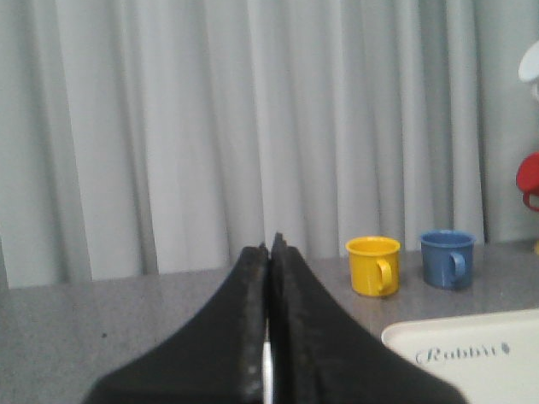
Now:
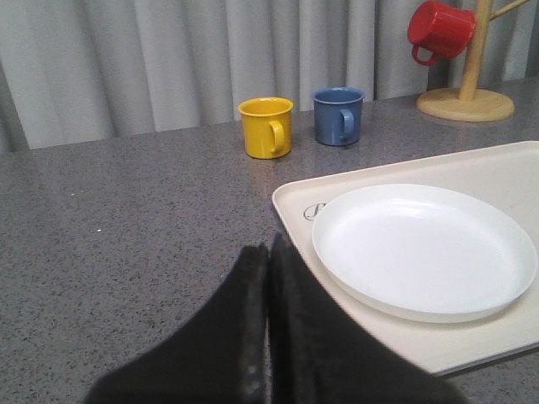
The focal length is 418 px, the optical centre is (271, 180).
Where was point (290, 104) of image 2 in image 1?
[397, 245]
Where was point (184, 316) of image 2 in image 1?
out of view
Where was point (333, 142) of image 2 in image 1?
[444, 284]
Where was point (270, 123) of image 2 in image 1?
[377, 262]
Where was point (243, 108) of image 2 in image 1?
[350, 245]
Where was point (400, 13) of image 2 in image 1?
[505, 161]
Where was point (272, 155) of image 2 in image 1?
[380, 293]
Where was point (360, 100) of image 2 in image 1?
[471, 243]
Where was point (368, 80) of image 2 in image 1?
[477, 223]
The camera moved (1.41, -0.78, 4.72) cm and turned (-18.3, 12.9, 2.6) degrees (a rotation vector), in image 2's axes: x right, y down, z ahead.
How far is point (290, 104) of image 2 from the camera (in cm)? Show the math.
Same point in image 1: (397, 245)
Lens distortion: small
With the camera's turn undone = (397, 245) rotated by (18.3, -12.9, -2.6) degrees = (299, 106)
Parallax in x = 299 − 290 = 9 px, too small to triangulate
Estimated depth ≈ 58.8 cm
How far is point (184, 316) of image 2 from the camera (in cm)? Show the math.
Same point in image 1: out of view, so can't triangulate
Estimated depth ≈ 33.2 cm
